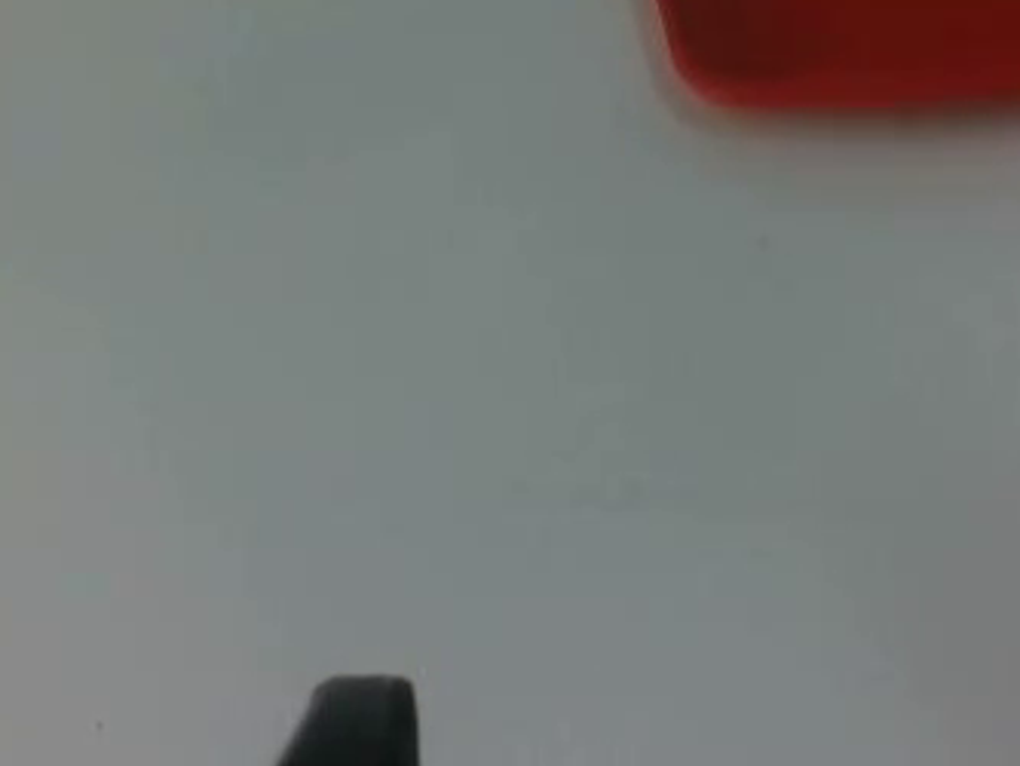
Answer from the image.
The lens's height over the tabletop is forty centimetres.
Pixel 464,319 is zero centimetres above the tabletop.
